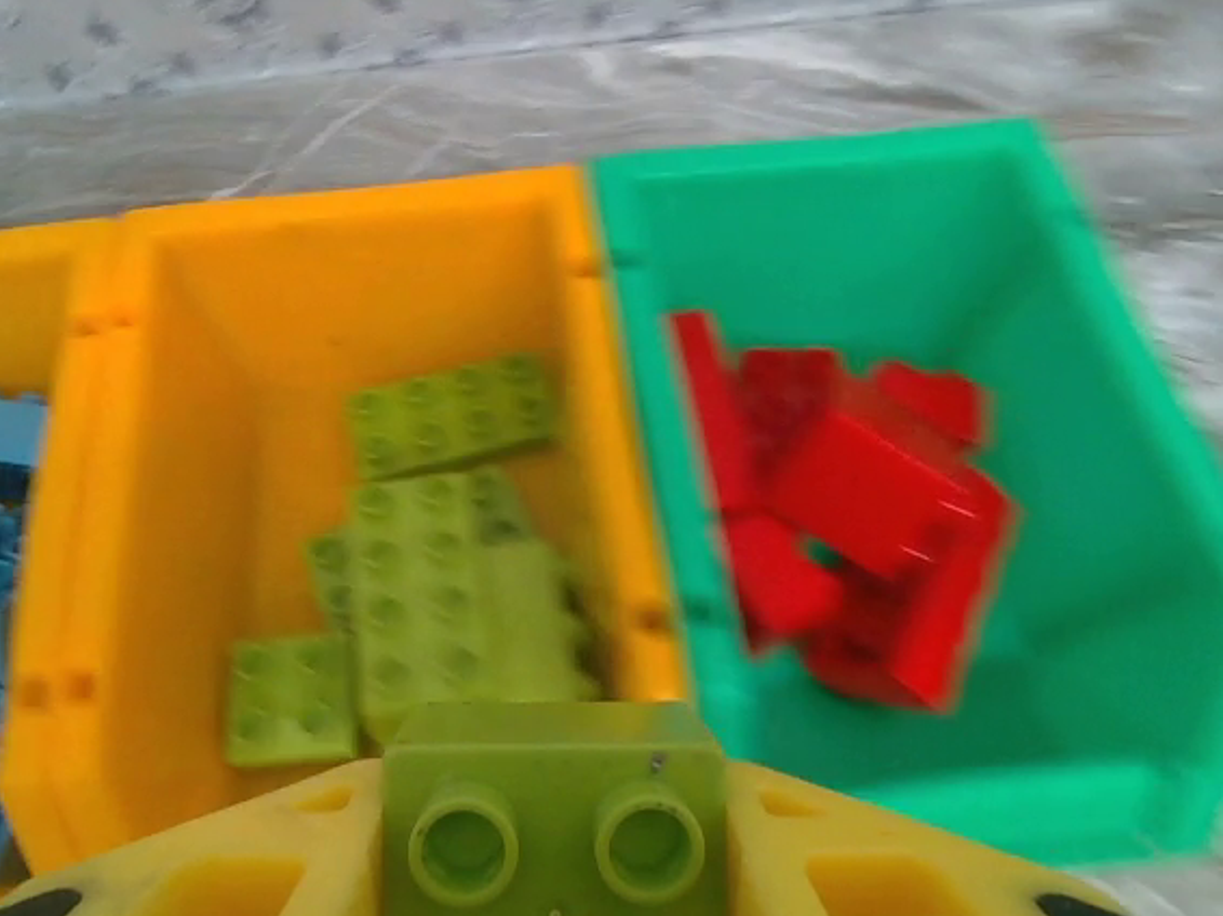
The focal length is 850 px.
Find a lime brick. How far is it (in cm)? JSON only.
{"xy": [294, 716], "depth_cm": 21.5}
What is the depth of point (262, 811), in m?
0.077
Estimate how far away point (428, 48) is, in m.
0.367
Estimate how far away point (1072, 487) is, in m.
0.209
